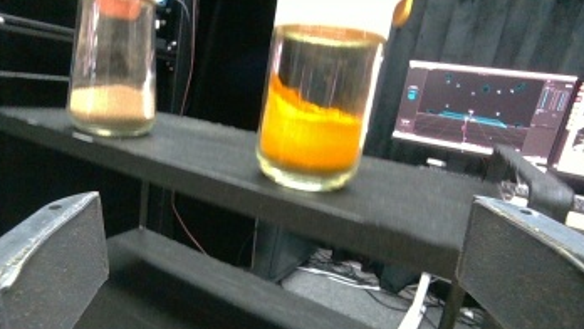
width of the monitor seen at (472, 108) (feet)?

1.4 feet

